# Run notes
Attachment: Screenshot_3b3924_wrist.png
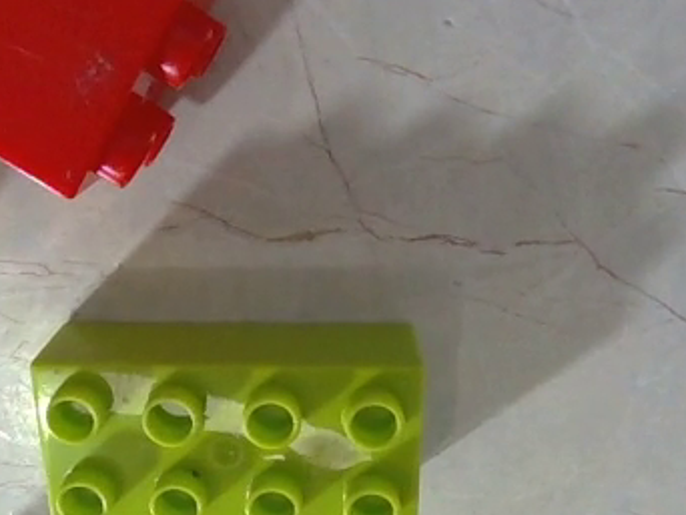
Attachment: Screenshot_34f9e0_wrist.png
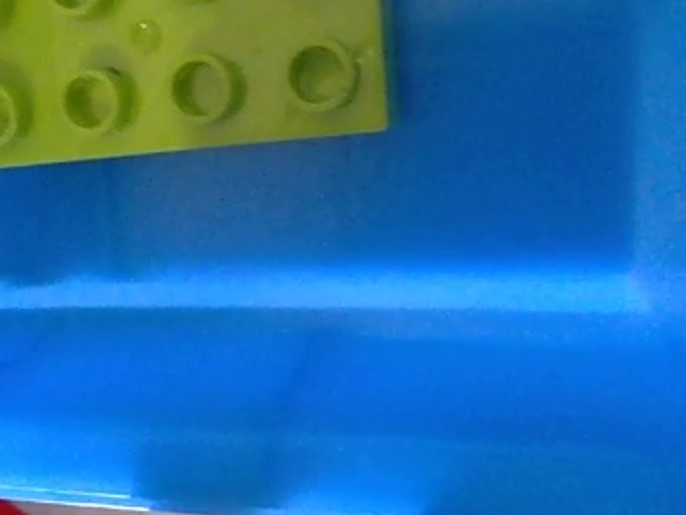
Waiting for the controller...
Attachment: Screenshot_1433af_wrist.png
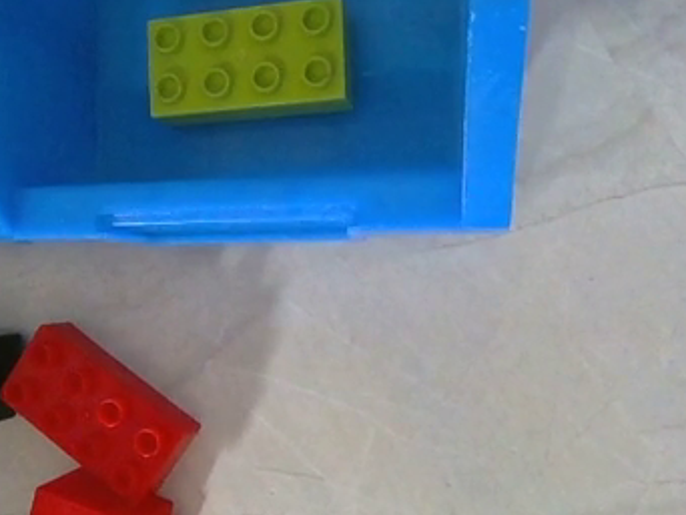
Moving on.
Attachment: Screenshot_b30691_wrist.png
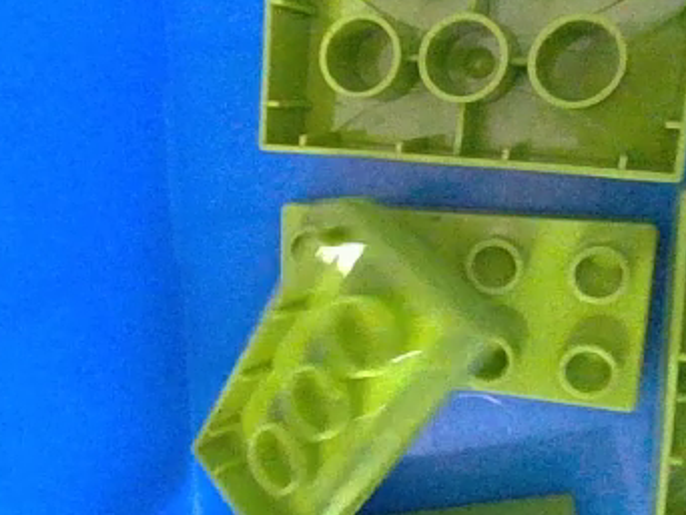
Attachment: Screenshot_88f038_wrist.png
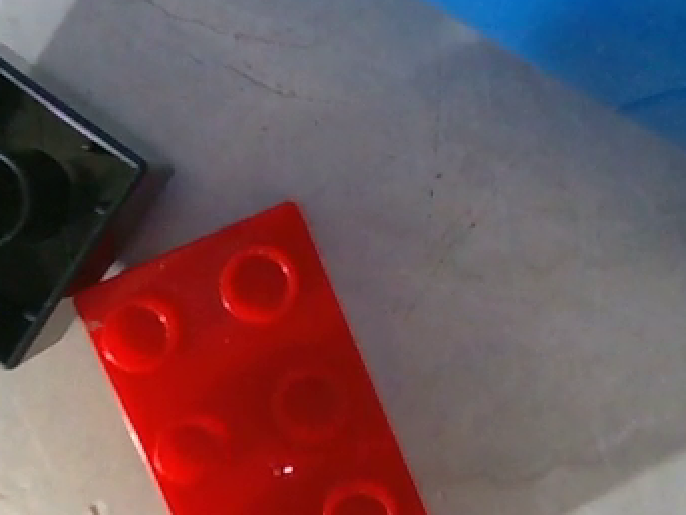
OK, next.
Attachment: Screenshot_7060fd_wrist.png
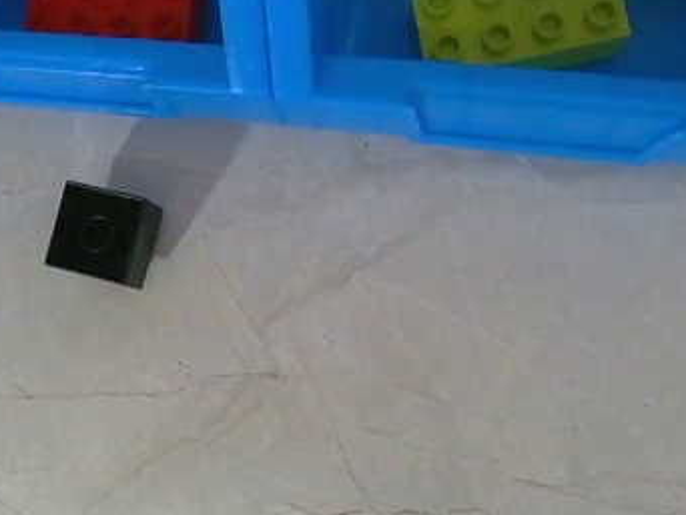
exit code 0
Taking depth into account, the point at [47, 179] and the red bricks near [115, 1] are 7 cm apart.
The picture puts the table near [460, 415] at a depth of 27 cm.
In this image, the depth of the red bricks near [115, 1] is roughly 28 cm.
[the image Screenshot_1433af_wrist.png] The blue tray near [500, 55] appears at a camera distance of 16 cm.
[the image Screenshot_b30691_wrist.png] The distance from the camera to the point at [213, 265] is 17 cm.
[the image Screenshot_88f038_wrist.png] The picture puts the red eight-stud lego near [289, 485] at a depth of 10 cm.
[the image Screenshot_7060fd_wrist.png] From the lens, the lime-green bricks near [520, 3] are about 27 cm away.
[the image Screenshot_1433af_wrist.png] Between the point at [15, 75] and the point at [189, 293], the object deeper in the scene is the point at [189, 293].
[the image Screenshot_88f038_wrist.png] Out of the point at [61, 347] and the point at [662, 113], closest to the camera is the point at [662, 113].
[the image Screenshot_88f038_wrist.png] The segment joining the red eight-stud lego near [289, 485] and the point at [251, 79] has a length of 6 cm.
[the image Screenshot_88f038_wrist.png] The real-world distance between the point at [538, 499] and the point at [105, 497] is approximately 7 cm.
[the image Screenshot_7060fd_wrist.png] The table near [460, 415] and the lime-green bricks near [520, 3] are 14 cm apart.
